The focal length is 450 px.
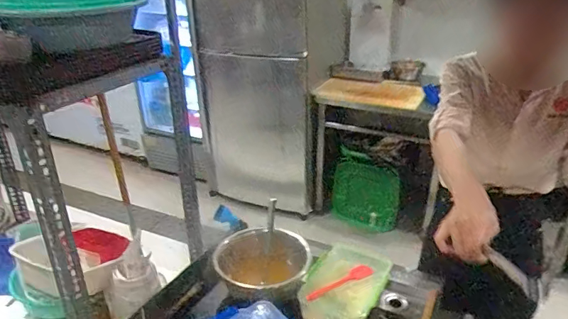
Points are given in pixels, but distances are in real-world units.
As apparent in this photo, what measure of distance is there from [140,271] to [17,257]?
343mm

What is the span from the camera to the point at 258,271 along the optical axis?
4.015 ft

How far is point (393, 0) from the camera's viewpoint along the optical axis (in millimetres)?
2574

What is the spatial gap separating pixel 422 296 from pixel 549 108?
0.558 meters

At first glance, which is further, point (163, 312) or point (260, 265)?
point (260, 265)

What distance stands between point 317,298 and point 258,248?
0.234m

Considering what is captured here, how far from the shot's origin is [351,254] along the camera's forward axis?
1.191 meters

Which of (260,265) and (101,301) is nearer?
(101,301)

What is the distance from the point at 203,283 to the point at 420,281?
22.18 inches

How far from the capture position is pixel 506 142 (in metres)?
1.094

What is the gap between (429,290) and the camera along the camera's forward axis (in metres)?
1.177

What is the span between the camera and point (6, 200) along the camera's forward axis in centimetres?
162.3

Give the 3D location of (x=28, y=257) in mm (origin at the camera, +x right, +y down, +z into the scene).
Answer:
(-630, 242, 1104)

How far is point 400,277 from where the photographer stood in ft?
3.939

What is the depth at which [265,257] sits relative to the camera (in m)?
1.232

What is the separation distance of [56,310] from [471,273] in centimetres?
106.6

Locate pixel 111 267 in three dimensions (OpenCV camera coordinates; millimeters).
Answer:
(-401, 251, 1040)

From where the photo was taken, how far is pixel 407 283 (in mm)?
1190

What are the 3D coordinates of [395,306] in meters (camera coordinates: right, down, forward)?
(0.288, 0.382, 1.164)

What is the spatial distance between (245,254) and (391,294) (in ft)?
1.324
